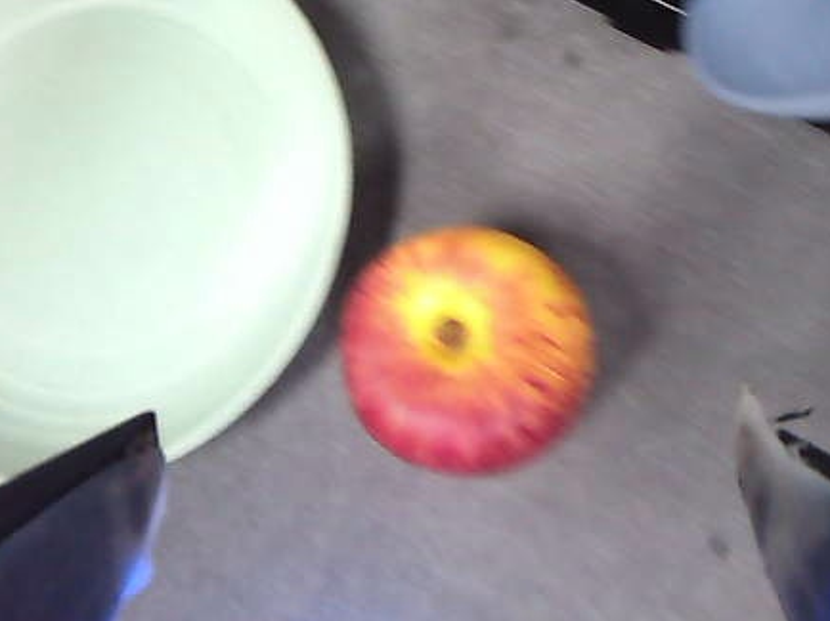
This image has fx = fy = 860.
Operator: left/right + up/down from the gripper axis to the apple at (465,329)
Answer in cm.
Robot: right by 0.3 cm, down by 2.6 cm
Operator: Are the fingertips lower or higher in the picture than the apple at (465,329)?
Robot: lower
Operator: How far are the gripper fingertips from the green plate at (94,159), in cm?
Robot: approx. 23.6 cm
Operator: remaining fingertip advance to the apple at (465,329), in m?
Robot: approx. 0.095 m
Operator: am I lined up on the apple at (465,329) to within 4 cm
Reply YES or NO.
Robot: YES
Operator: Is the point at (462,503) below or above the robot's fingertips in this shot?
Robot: below
